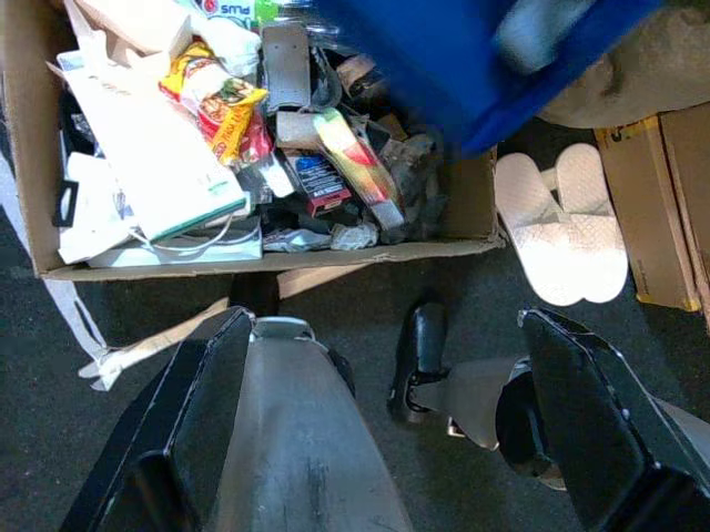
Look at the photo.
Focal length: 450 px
Q1. distance camera the cardboard box near (261, 254)
A1. approx. 52.3 cm

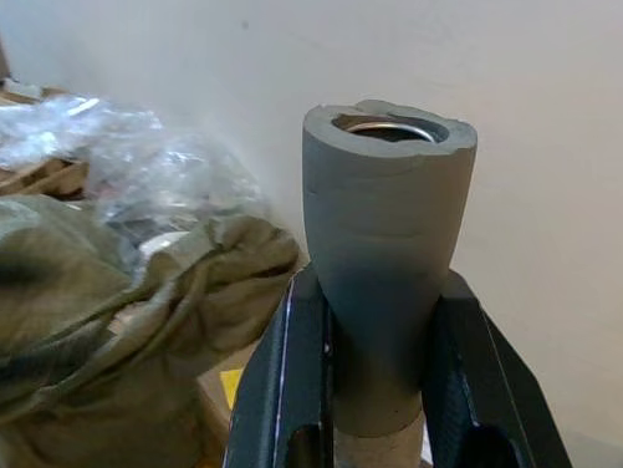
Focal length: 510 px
Q2. distance camera point (359, 426)
A2. approx. 9.4 cm

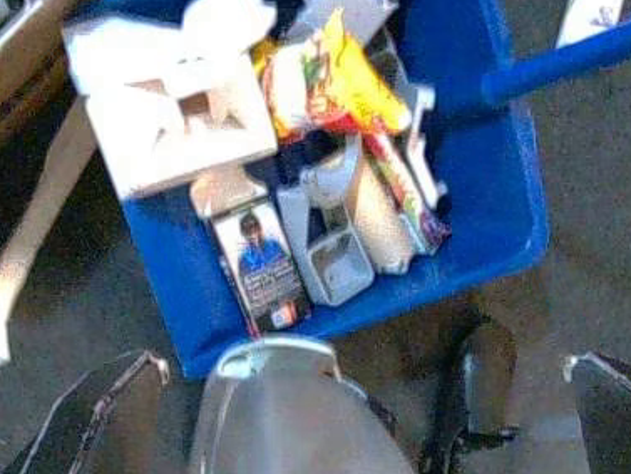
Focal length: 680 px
Q3. distance camera the dustpan near (496, 190)
A3. approx. 53.6 cm

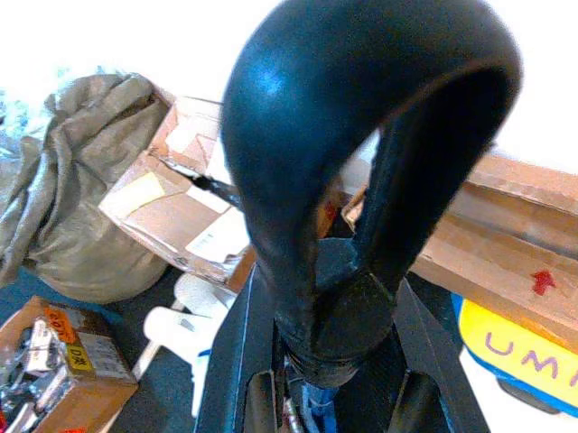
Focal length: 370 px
Q4. distance camera point (122, 78)
A4. approx. 83.2 cm

